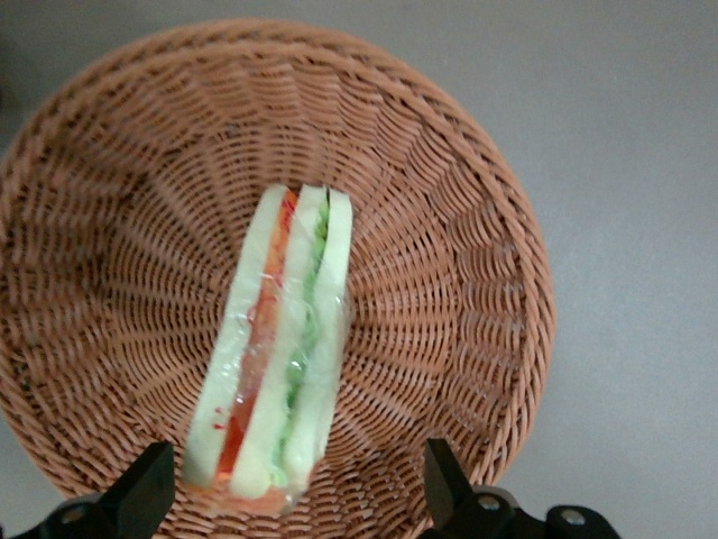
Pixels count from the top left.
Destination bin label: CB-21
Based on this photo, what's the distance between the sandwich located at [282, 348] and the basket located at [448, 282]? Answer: ~11.6 cm
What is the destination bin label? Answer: CB-21
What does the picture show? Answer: A wrapped sandwich lies in a round woven basket on a grey surface, with two black gripper fingers at the bottom edge.
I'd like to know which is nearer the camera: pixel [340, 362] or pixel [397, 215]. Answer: Pixel [340, 362]
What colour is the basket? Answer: Light brown
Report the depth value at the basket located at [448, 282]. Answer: ~25.3 cm
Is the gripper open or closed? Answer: Open
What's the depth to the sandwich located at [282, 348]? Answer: ~17.5 cm
